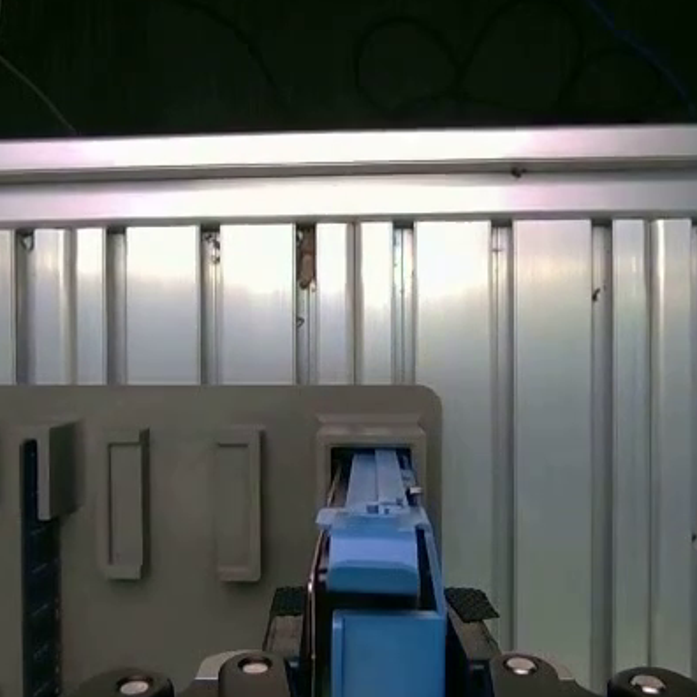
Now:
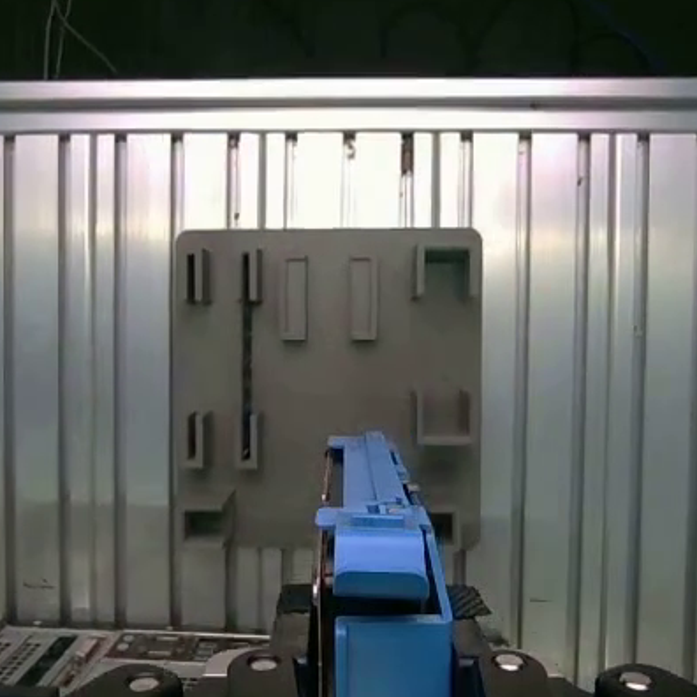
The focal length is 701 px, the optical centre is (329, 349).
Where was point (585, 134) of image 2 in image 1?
[600, 219]
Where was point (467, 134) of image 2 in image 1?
[405, 223]
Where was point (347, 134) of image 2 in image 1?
[207, 227]
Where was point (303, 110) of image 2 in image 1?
[135, 188]
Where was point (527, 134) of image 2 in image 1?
[504, 221]
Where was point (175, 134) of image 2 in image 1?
out of view
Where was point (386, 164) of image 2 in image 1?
[273, 273]
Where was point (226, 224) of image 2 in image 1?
[15, 376]
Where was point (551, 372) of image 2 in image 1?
[555, 618]
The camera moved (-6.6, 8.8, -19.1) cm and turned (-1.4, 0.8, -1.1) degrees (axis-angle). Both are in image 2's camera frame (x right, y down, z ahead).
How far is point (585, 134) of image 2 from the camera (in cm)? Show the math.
Same point in image 1: (600, 219)
Lens distortion: small
Corrected for the turn = (600, 219) rotated by (1.4, -0.8, 1.1) degrees = (593, 207)
Parallax in y = 207 - 134 = 73 px
Pixels from centre = 207 - 349 = -142 px
Depth = (focal length × move down - pixels from centre × move ahead) / parallax = (701 × 8.8 - (-142) × (-19.1)) / 73 = (6168.8 - 2712.2) / 73 = 3456.6 / 73 = 47.4 cm
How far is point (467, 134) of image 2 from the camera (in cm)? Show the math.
Same point in image 1: (405, 223)
Lens distortion: small
Corrected for the turn = (405, 223) rotated by (1.4, -0.8, 1.1) degrees = (398, 207)
Parallax in y = 207 - 134 = 73 px
Pixels from centre = 207 - 349 = -142 px
Depth = (focal length × move down - pixels from centre × move ahead) / parallax = (701 × 8.8 - (-142) × (-19.1)) / 73 = (6168.8 - 2712.2) / 73 = 3456.6 / 73 = 47.4 cm
